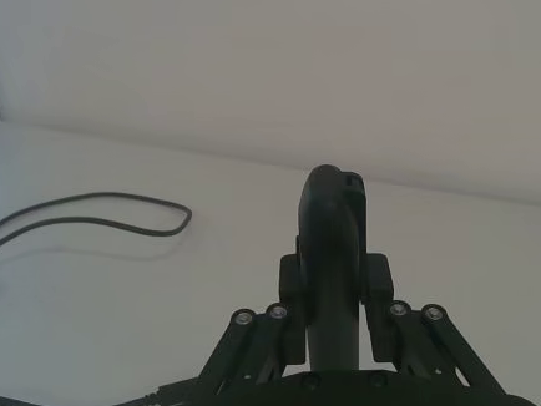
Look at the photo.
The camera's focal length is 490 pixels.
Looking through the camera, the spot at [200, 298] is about 445 millimeters away.
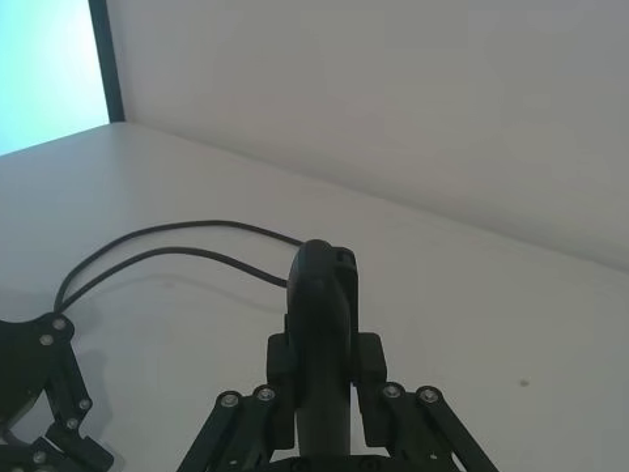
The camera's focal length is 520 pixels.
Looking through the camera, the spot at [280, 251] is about 474 millimeters away.
